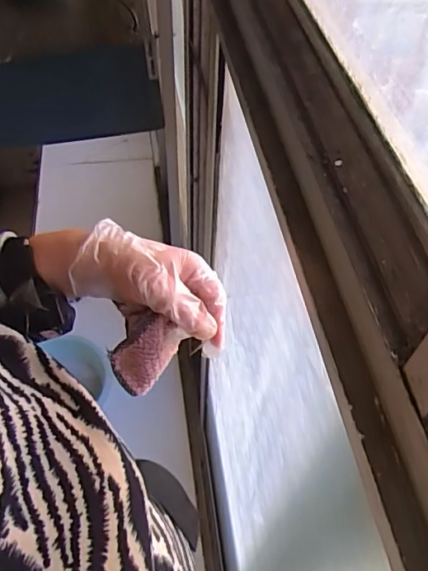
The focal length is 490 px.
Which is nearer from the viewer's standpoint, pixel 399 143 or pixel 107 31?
pixel 399 143

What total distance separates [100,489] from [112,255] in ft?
0.692

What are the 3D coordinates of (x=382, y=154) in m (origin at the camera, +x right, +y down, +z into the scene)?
(0.083, -0.065, 0.246)

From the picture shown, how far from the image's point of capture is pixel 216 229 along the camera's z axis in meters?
0.743

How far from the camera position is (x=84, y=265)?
435mm

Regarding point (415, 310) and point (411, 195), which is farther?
point (411, 195)

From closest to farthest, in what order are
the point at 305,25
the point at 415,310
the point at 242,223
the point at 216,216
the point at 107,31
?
the point at 415,310 < the point at 305,25 < the point at 242,223 < the point at 216,216 < the point at 107,31

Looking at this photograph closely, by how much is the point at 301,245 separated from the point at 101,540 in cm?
19.0

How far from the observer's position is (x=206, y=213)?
3.667 feet

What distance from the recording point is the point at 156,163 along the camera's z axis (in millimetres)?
2139

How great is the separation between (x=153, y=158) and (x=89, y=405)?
76.46 inches

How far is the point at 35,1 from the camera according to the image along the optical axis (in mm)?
1046

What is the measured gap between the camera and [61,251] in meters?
0.452

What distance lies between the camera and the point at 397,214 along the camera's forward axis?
0.227 metres

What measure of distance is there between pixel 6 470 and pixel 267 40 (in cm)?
31.9

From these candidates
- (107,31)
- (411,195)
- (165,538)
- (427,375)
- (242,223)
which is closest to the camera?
(427,375)

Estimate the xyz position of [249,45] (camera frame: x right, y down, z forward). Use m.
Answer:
(0.027, -0.182, 0.372)

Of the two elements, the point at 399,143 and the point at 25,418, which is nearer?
the point at 399,143

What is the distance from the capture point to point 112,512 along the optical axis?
0.274m

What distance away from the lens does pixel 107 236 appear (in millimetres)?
442

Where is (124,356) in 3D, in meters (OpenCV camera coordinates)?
(-0.085, 0.068, 0.465)

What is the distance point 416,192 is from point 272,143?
111 mm

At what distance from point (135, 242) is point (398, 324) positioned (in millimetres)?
288
